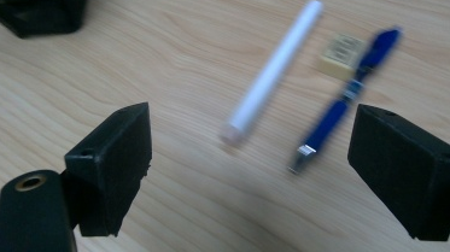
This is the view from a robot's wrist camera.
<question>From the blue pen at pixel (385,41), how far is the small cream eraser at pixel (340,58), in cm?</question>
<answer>approximately 4.4 cm</answer>
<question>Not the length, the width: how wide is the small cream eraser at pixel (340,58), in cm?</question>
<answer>approximately 2.2 cm</answer>
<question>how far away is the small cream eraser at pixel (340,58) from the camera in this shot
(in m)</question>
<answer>approximately 0.176 m</answer>
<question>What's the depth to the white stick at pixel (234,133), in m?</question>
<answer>approximately 0.152 m</answer>
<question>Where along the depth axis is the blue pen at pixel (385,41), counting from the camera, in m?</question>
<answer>approximately 0.190 m</answer>
